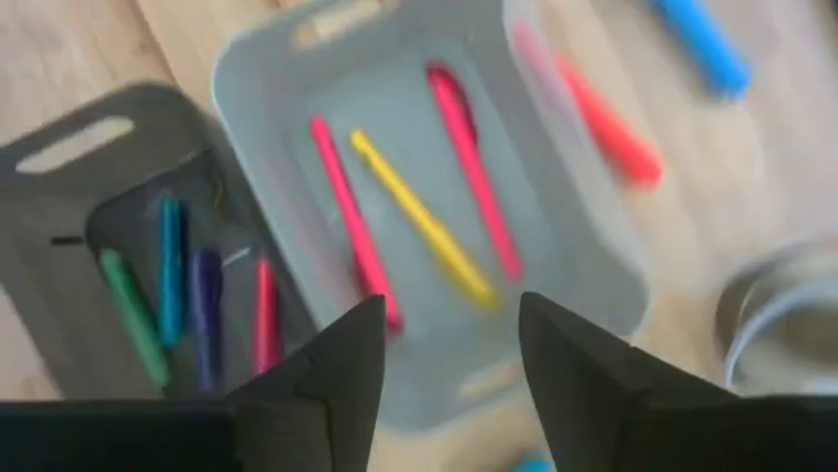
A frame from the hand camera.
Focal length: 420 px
How much approach distance remains between the fingertips and the yellow marker seen at [419, 216] (millimetres)? -> Roughly 147mm.
Checking alignment with the red marker seen at [604, 127]: does the arm go left or right? -> Right, that's it.
How far should the hand move laterally to line up with the yellow marker seen at [419, 216] (millimetres)? -> My estimate is 9mm to the left.
Distance the end effector must still advance to come level with the red marker seen at [604, 127] (millimetres)? -> Estimated 160mm.
